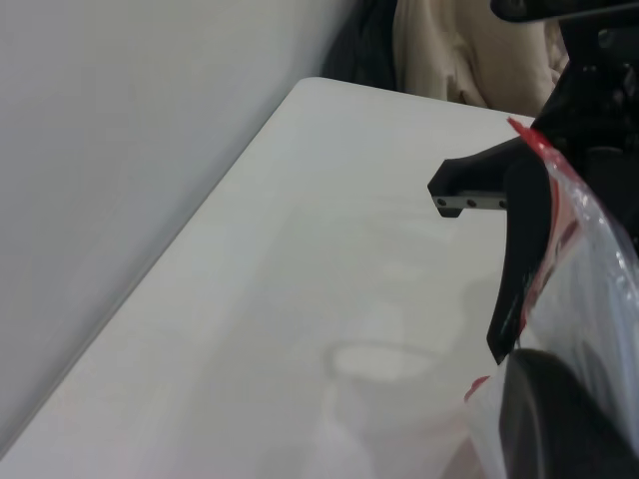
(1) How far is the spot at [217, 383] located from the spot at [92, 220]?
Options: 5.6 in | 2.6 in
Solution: 5.6 in
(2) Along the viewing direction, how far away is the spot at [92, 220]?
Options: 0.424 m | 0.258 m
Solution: 0.424 m
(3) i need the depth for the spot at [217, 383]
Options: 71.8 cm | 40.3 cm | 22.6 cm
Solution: 40.3 cm
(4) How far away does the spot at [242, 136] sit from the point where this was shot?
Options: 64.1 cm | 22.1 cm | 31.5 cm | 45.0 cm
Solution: 64.1 cm
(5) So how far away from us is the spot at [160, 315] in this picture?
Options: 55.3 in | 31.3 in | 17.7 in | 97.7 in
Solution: 17.7 in
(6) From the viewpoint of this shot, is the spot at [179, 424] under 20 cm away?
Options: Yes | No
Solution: No
